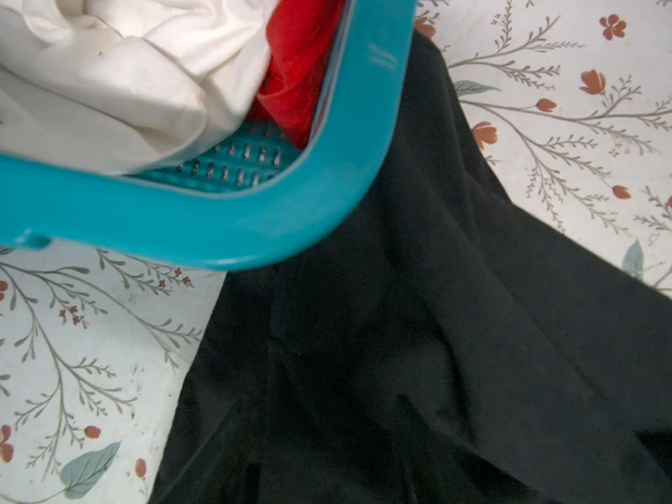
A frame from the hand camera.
Q: What is the depth value of the surface at (161,77) (m)?
A: Approx. 0.13 m.
Q: If I'm looking through this camera, how far away is the surface at (69,404) (m)?
A: Approx. 0.14 m.
Q: How far is the surface at (399,393) from where the picture was taken (m)?
A: Approx. 0.12 m.
Q: Estimate the camera's range to the surface at (94,405). (in m)
A: Approx. 0.14 m.
